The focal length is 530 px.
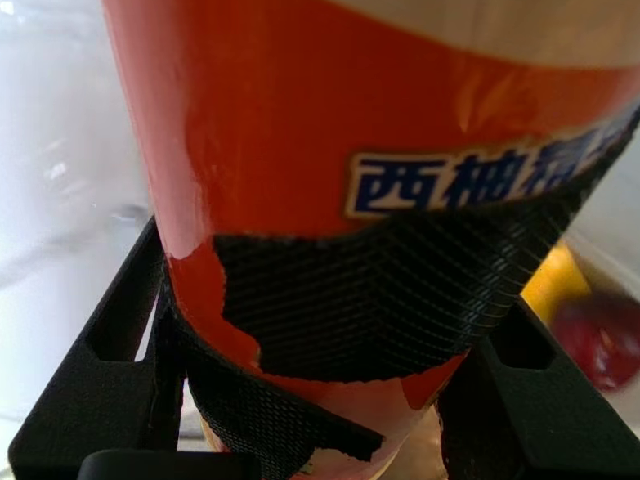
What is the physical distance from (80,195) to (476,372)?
1.319 feet

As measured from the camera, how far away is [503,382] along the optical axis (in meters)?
0.089

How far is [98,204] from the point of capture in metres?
0.432

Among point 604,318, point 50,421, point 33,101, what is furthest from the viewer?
point 604,318

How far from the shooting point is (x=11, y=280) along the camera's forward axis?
437 millimetres

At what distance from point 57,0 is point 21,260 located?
0.218 meters

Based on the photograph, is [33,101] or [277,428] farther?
[33,101]

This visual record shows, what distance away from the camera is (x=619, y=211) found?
51.0 cm

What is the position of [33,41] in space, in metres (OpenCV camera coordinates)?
(-0.200, -0.140, 0.347)

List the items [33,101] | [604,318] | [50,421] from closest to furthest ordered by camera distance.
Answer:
1. [50,421]
2. [33,101]
3. [604,318]

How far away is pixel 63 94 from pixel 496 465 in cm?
38.9

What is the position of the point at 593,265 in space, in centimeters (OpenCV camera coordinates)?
(26.4, 2.4, 55.5)

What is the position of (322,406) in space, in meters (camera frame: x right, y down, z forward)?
(0.000, 0.026, 0.084)

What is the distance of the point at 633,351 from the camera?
0.472m

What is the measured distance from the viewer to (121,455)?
0.066 m

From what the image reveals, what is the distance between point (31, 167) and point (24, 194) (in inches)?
1.01

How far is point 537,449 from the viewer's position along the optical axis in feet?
0.259

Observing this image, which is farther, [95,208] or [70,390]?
[95,208]

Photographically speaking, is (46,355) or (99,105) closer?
(99,105)

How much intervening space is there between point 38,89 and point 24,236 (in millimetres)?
129

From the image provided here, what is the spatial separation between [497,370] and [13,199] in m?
0.418

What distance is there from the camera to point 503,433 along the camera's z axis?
85 mm

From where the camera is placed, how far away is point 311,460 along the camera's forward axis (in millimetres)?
95
